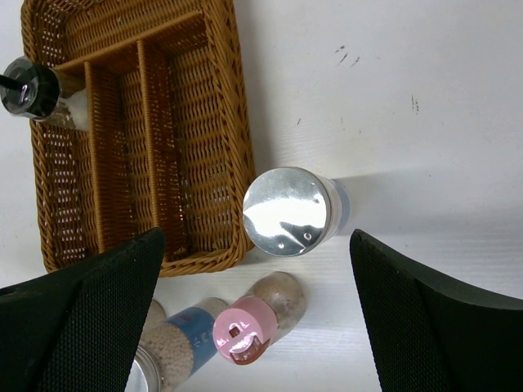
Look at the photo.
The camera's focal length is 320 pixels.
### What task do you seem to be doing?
I seem to be sorting small containers from the table into a divided wicker basket.

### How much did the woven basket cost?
I can't tell the basket's price from a photo.

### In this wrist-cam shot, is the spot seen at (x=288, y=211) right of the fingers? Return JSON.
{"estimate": true}

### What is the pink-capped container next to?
It is next to a container with blue on its side, near the bottom of the view.

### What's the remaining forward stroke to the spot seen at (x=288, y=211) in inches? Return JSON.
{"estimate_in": 1.5}

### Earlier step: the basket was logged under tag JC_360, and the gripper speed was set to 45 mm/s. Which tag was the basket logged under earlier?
JC_360

